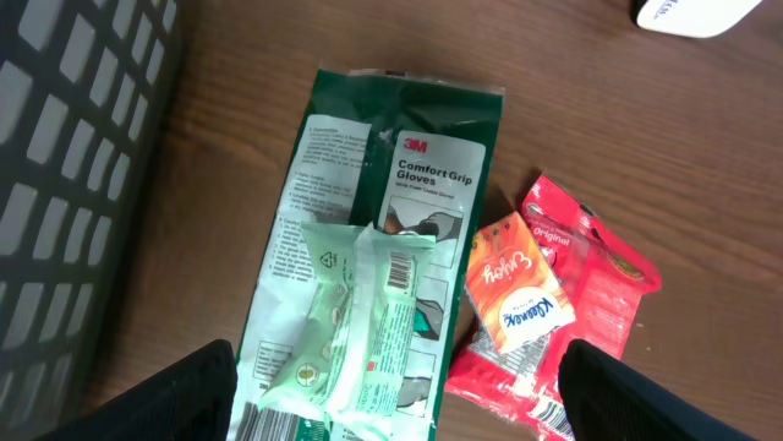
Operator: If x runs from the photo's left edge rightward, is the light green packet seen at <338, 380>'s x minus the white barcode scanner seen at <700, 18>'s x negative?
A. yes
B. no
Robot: A
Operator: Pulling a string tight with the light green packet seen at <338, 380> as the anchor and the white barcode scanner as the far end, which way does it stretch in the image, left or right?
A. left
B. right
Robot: B
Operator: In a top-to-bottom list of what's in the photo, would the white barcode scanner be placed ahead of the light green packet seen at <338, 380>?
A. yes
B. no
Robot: A
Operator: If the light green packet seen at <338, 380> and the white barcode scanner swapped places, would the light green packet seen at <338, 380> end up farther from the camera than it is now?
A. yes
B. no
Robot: A
